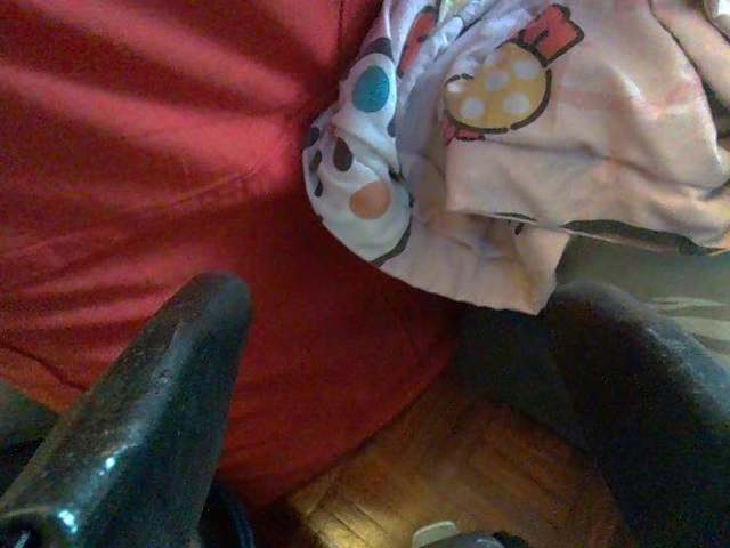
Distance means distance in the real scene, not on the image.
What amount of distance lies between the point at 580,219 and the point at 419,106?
12.9 centimetres

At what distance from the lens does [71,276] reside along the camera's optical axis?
0.722 feet

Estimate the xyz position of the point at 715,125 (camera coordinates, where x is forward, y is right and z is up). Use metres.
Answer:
(0.228, 0.179, 0.077)

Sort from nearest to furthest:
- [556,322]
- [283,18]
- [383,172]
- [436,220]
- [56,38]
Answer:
1. [556,322]
2. [56,38]
3. [283,18]
4. [383,172]
5. [436,220]

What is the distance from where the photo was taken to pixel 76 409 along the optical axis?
6.1 centimetres

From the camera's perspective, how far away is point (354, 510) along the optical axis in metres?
0.556

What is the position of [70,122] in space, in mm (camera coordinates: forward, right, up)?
(167, -108, 56)

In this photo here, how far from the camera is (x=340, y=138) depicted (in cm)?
28.0

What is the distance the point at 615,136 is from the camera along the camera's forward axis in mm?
242

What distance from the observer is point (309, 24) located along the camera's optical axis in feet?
0.822

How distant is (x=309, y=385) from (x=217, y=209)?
0.759ft

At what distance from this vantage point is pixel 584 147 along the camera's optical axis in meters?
0.253

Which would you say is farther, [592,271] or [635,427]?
[592,271]

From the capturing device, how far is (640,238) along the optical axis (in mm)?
259

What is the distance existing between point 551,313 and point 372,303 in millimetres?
348

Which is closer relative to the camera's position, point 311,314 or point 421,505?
point 311,314

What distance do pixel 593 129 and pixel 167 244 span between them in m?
0.241

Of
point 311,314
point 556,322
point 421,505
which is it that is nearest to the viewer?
point 556,322

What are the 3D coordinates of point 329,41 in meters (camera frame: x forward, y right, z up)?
(0.277, -0.021, 0.143)

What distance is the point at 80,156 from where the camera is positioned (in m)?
0.179

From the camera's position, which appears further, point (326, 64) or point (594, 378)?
point (326, 64)

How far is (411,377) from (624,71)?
1.349 ft

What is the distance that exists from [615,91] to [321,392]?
35.4 centimetres
